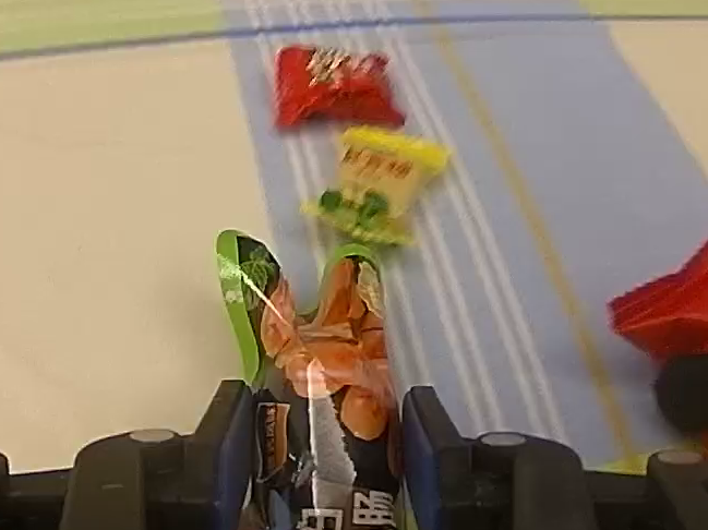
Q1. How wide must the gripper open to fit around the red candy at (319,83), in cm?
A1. Approximately 2.2 centimeters

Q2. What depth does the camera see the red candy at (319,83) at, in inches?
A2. Approximately 9.8 inches

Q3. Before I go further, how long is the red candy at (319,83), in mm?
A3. Approximately 35 millimeters

